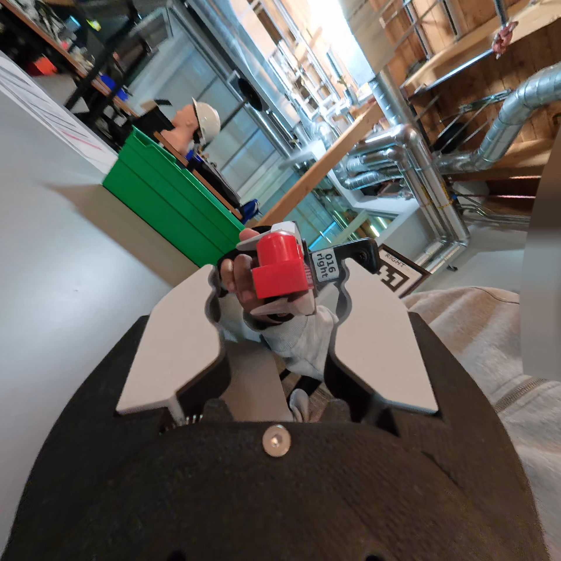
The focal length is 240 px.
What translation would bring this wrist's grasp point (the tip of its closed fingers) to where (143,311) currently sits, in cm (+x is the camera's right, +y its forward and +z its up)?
(-12.5, 7.2, -3.8)

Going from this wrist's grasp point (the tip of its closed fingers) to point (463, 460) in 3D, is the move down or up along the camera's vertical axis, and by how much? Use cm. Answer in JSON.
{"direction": "down", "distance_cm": 4.8}

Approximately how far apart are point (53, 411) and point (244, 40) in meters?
5.629

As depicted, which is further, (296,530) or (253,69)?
(253,69)

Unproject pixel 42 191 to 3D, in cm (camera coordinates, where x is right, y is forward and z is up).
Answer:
(-24.0, 23.7, 8.9)

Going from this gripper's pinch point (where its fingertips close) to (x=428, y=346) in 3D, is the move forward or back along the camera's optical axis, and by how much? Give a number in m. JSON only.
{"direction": "back", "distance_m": 0.068}

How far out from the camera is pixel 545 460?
0.725 feet

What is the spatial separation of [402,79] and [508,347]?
366.2 cm

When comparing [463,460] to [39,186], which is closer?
[463,460]

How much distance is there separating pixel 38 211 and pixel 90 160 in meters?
0.275

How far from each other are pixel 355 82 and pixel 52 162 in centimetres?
308.9

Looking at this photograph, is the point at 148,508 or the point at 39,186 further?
the point at 39,186

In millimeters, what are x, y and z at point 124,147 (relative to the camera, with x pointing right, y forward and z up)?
(-234, 353, 199)

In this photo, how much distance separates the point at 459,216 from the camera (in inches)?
107.63

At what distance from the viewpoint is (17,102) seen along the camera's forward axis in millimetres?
362

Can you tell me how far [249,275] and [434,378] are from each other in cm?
20.8

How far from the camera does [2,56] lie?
1.576ft

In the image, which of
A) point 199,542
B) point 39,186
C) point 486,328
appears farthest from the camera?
point 486,328

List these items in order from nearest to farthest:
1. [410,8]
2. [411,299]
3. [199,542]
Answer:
[199,542], [411,299], [410,8]

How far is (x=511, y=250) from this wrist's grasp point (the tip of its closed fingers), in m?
3.598

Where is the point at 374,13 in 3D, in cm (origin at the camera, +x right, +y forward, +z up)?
(81.8, 205.6, 233.1)

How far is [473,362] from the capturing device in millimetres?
317

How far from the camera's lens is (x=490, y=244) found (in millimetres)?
2854

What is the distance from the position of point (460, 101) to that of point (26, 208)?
391.2cm

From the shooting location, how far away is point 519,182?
8.681ft

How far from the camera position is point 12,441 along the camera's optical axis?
0.309ft

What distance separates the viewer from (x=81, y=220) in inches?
9.91
